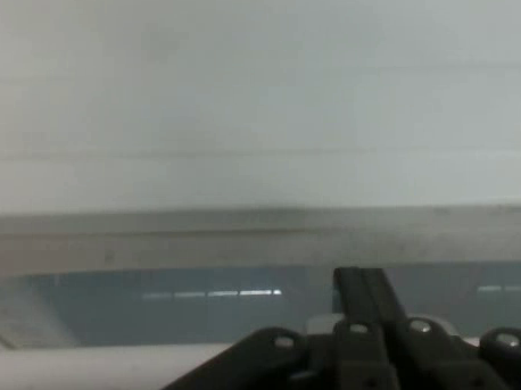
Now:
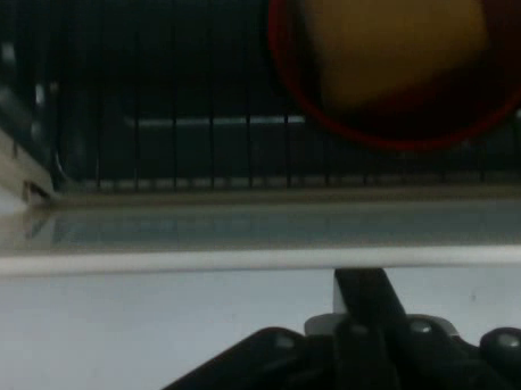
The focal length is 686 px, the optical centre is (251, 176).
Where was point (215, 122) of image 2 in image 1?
[209, 294]
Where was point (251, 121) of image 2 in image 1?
[242, 293]
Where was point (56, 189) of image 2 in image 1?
hidden
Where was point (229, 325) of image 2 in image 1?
out of view
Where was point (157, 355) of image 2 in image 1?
out of view
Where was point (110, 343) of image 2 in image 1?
out of view
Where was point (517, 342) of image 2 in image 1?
on the gripper
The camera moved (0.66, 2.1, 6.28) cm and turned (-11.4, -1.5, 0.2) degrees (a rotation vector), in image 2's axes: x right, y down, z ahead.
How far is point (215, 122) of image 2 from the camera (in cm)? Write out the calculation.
Match in image 1: (209, 294)
Lens distortion: small
Without the rotation = (209, 294) rotated by (11.4, 1.5, -0.2) degrees = (228, 156)
Disparity in y = 156 − 122 = 34 px
Pixels from centre = 156 − 176 = -20 px
Depth = (focal length × move down − pixels from centre × move ahead) ÷ disparity = (686 × 2.1 − (-20) × 6.28) ÷ 34 = (1440.6 − (-125.6)) ÷ 34 = 1566.2 ÷ 34 = 46.1 cm
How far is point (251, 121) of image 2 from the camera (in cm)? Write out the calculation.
Match in image 1: (242, 293)
Lens distortion: small
Without the rotation = (242, 293) rotated by (11.4, 1.5, -0.2) degrees = (260, 155)
Disparity in y = 155 − 121 = 34 px
Pixels from centre = 155 − 176 = -21 px
Depth = (focal length × move down − pixels from centre × move ahead) ÷ disparity = (686 × 2.1 − (-21) × 6.28) ÷ 34 = (1440.6 − (-131.88)) ÷ 34 = 1572.48 ÷ 34 = 46.2 cm
